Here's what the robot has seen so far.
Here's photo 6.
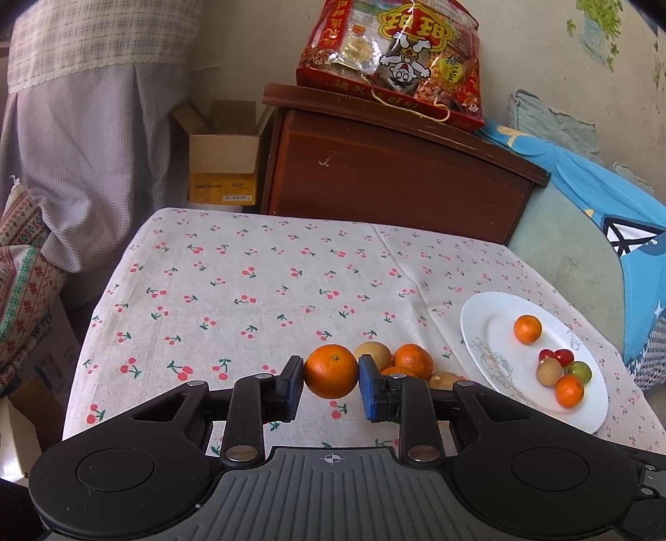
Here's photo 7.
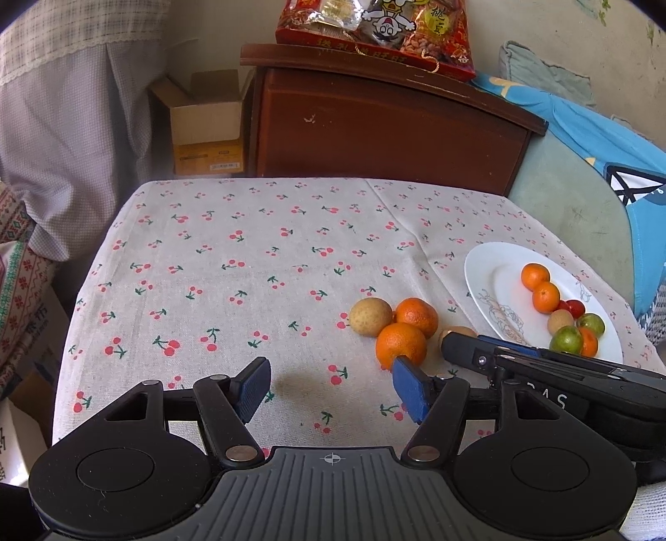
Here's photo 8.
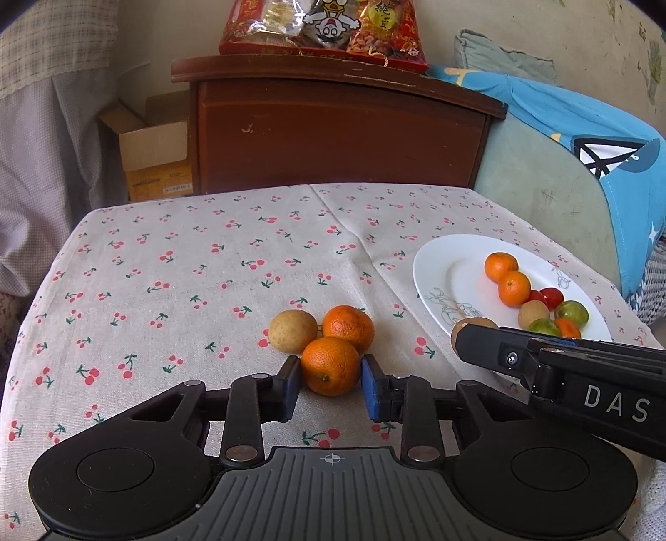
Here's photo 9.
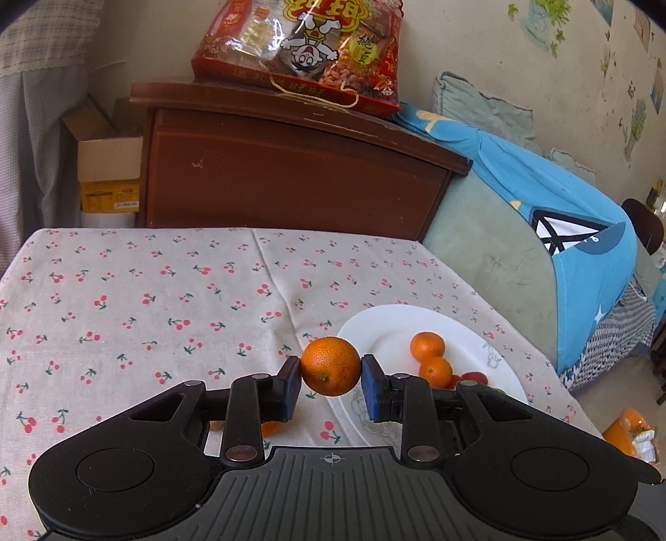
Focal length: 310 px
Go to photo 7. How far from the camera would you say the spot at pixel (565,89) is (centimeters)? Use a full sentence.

Relative to the camera, the spot at pixel (565,89) sits at a depth of 59.0 centimetres.

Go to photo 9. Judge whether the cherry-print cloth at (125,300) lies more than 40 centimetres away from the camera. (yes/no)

No

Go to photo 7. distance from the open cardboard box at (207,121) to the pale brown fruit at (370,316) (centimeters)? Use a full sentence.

The vector from the open cardboard box at (207,121) to the pale brown fruit at (370,316) has a length of 43.1 centimetres.

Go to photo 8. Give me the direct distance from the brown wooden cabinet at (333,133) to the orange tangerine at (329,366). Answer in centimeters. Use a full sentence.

The Euclidean distance from the brown wooden cabinet at (333,133) to the orange tangerine at (329,366) measures 32.4 centimetres.

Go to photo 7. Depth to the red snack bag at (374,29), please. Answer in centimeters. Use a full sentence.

As far as I can tell, the red snack bag at (374,29) is 41.2 centimetres from the camera.

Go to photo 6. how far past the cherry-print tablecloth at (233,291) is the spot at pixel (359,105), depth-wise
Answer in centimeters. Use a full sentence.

Compared with the cherry-print tablecloth at (233,291), the spot at pixel (359,105) is farther from the lens by 8.0 centimetres.

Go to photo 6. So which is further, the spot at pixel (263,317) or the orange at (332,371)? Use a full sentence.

Between the spot at pixel (263,317) and the orange at (332,371), the greater distance from the camera belongs to the spot at pixel (263,317).

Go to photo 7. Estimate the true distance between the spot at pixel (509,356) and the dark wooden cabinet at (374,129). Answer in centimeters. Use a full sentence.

The vector from the spot at pixel (509,356) to the dark wooden cabinet at (374,129) has a length of 34.7 centimetres.

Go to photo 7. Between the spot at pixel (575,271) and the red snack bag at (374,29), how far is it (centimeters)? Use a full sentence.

The distance from the red snack bag at (374,29) to the spot at pixel (575,271) is 52.0 centimetres.

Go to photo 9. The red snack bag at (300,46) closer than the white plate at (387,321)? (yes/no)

No

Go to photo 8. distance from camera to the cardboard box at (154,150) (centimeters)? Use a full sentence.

The camera is separated from the cardboard box at (154,150) by 40.5 centimetres.

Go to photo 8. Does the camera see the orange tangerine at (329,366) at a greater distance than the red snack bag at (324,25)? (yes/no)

No

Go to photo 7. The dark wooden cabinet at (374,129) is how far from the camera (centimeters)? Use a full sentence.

The camera sees the dark wooden cabinet at (374,129) at a depth of 37.4 centimetres.

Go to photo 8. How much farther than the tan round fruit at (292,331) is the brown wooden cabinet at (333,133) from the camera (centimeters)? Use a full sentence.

Compared with the tan round fruit at (292,331), the brown wooden cabinet at (333,133) is farther from the lens by 20.1 centimetres.

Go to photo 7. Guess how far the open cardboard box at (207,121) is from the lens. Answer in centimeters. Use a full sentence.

Measured from the camera, the open cardboard box at (207,121) is 42.1 centimetres away.

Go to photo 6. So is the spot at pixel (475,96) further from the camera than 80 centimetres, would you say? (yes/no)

No

